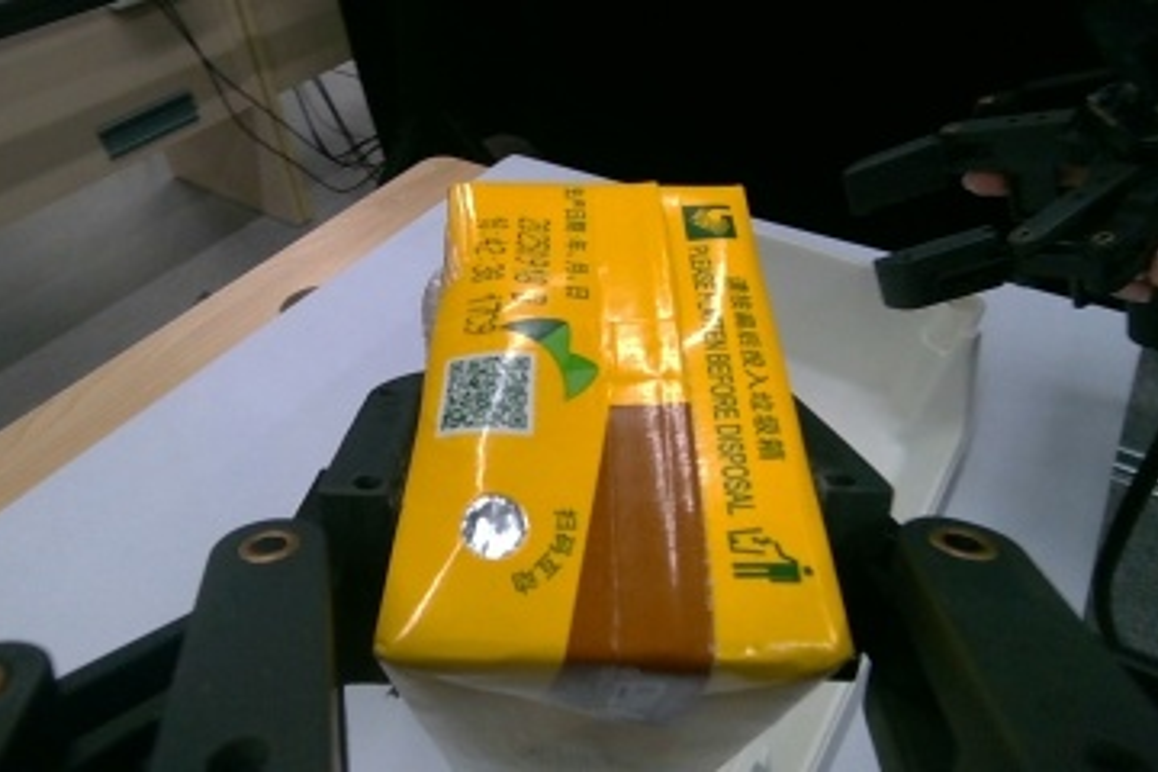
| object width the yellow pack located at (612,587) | 4.1 cm. |
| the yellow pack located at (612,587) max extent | 6.7 cm. |
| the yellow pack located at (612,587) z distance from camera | 6.6 cm. |
